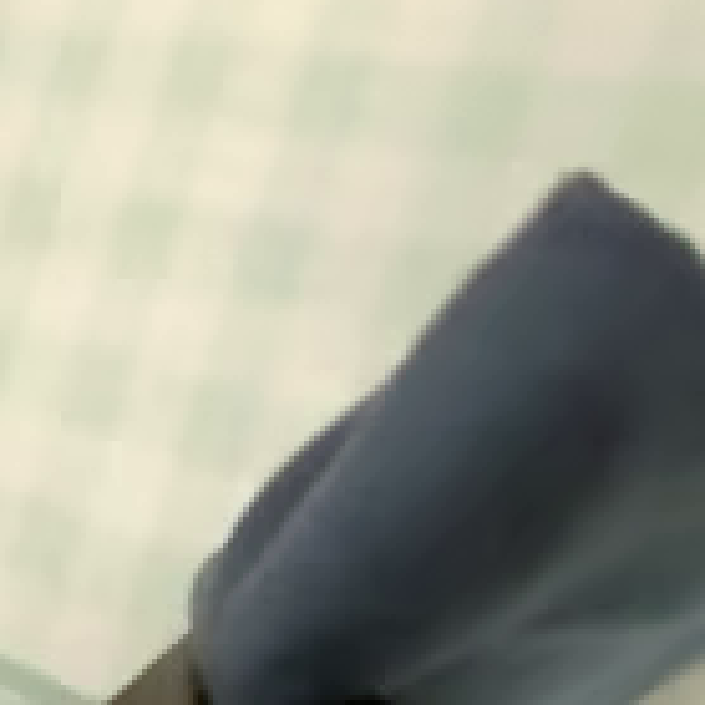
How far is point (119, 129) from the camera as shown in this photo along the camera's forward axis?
0.591m

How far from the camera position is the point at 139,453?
21.84 inches

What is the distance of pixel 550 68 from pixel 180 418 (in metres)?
0.224

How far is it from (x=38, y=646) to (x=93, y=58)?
30.5 cm

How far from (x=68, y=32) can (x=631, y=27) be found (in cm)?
29.7

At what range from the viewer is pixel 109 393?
569 millimetres

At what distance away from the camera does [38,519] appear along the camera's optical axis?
577 millimetres

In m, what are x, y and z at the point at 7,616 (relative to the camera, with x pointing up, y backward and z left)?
(-0.135, -0.574, 0.176)

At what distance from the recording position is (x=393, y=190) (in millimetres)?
516

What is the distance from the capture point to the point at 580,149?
481mm

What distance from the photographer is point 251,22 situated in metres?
0.564

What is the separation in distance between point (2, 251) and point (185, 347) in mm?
133

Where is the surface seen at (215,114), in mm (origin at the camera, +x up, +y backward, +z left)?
(115, -565, 66)

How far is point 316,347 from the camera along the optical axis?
0.521 metres

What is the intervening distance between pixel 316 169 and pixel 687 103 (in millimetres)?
159

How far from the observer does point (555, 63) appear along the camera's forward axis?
1.613ft

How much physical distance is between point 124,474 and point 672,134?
0.941 feet

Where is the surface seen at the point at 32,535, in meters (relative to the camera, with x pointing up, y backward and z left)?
(-0.093, -0.576, 0.163)
